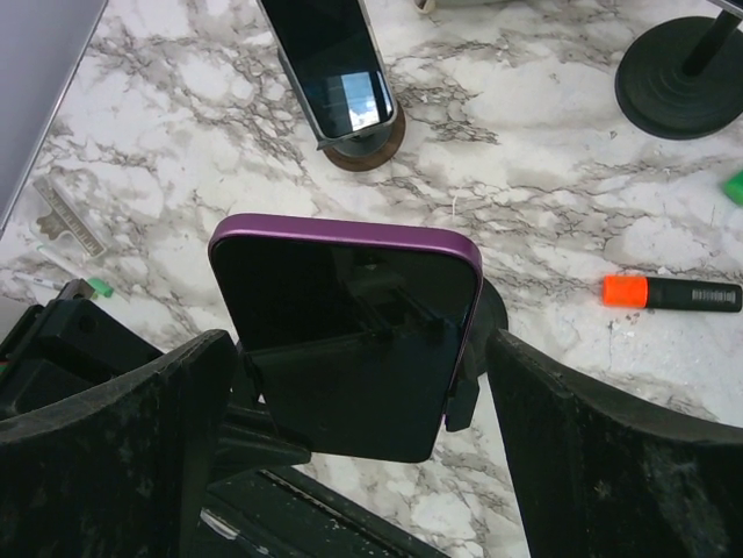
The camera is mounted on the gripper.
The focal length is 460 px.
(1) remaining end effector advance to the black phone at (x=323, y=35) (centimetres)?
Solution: 29.8
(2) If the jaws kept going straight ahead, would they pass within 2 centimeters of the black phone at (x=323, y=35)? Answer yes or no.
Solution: no
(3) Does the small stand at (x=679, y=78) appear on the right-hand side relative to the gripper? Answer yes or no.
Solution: yes
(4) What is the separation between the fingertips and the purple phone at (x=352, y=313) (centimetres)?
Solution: 1.8
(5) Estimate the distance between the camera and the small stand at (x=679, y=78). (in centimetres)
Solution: 39.6
